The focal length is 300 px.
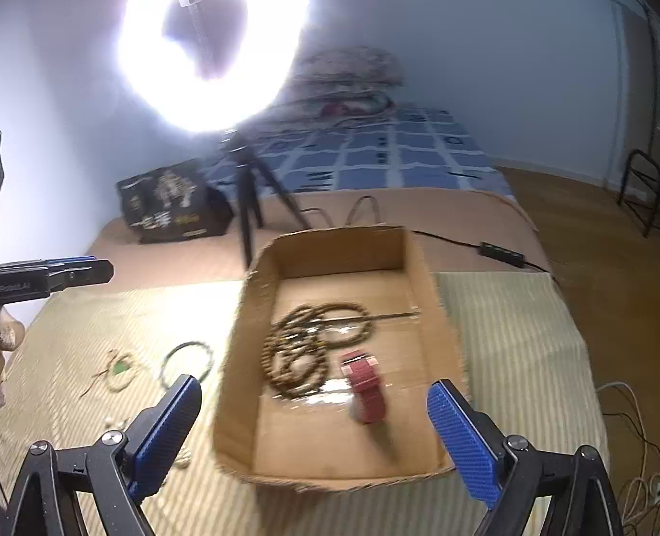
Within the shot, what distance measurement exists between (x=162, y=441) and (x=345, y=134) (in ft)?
3.415

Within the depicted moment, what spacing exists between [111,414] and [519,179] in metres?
1.791

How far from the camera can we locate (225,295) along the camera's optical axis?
377 mm

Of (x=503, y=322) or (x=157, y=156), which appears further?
(x=157, y=156)

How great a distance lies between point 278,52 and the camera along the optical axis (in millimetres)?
227

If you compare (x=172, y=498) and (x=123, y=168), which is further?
(x=123, y=168)

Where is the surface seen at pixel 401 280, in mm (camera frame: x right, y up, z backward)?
(84, -14, -343)

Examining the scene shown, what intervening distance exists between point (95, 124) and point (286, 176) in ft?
1.939

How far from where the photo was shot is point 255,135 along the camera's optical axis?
1.097 meters

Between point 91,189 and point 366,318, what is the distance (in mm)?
791

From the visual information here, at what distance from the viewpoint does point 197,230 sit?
504 mm

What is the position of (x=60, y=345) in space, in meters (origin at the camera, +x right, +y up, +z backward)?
(-0.467, -0.122, -0.337)

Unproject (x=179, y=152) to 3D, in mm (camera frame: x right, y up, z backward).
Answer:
(-543, 442, -929)

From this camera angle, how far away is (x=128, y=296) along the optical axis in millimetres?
410

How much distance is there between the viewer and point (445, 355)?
21.7 centimetres

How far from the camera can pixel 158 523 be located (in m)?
0.153

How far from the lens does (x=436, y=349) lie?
0.237 meters

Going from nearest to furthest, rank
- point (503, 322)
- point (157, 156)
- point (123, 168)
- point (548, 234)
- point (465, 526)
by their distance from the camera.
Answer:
1. point (465, 526)
2. point (503, 322)
3. point (123, 168)
4. point (157, 156)
5. point (548, 234)

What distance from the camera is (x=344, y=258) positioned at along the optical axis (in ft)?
1.172

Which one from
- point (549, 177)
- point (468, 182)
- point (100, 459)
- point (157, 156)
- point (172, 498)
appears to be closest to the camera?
point (100, 459)

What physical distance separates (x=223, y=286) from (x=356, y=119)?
897 mm

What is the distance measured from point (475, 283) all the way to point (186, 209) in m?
0.474

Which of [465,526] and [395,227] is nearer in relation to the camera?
[465,526]
